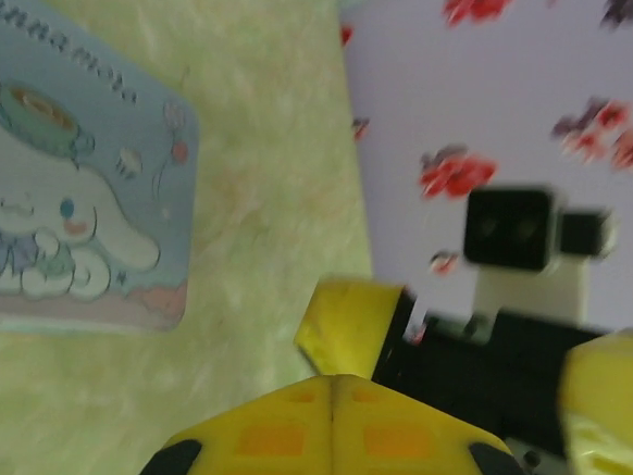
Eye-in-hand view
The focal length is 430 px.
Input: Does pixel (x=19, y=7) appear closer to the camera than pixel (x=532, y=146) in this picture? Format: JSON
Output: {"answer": true}
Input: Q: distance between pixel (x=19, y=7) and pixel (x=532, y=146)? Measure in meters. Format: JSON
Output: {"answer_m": 0.627}
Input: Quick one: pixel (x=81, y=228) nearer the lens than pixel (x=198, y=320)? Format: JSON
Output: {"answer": true}
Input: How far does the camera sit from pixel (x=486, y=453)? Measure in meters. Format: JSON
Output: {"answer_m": 0.060}
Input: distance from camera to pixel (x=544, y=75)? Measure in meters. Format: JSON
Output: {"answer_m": 0.611}
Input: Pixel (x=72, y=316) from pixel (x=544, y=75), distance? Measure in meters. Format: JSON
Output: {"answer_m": 0.672}
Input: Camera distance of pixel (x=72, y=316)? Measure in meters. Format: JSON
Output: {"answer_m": 0.168}
